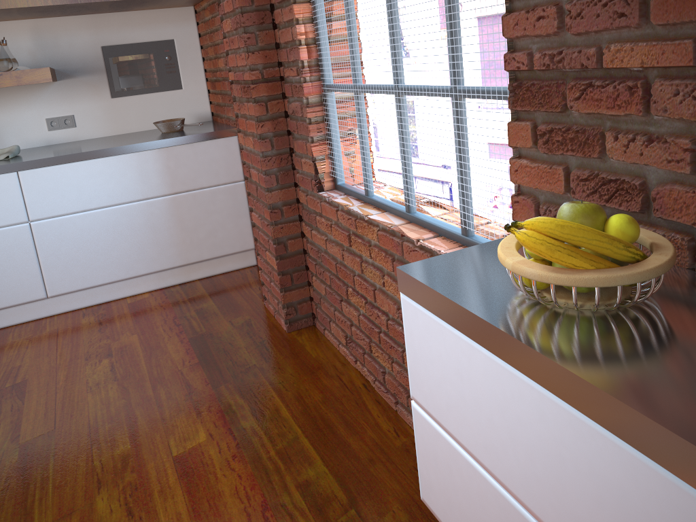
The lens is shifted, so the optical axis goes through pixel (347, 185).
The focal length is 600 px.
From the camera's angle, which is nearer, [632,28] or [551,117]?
[632,28]

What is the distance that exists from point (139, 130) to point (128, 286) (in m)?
1.10

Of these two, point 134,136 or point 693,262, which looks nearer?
point 693,262

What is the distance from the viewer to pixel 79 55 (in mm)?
3767

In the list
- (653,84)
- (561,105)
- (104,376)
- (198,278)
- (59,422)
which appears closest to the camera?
(653,84)

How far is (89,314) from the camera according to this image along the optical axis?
3261mm

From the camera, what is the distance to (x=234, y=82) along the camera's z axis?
282cm

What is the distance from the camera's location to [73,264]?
3281 mm

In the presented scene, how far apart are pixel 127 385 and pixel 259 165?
107cm

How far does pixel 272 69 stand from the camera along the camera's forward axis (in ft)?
8.35

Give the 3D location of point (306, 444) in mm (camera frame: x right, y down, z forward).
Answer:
(-135, 851, 1964)

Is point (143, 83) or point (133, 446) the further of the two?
point (143, 83)

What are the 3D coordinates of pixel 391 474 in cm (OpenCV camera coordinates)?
(13, 86, 179)

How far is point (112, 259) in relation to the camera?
336 cm

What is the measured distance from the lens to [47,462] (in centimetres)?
203

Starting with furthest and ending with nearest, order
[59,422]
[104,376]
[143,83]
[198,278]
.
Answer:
1. [143,83]
2. [198,278]
3. [104,376]
4. [59,422]

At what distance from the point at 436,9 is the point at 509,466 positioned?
6189 mm

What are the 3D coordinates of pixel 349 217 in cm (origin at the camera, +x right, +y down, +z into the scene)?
(0, 11, 214)

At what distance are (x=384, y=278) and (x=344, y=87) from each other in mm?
705

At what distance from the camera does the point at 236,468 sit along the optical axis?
6.19 ft

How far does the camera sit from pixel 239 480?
6.02 feet

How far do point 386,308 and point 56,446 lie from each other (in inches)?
50.0

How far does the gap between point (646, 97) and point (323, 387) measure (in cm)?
173
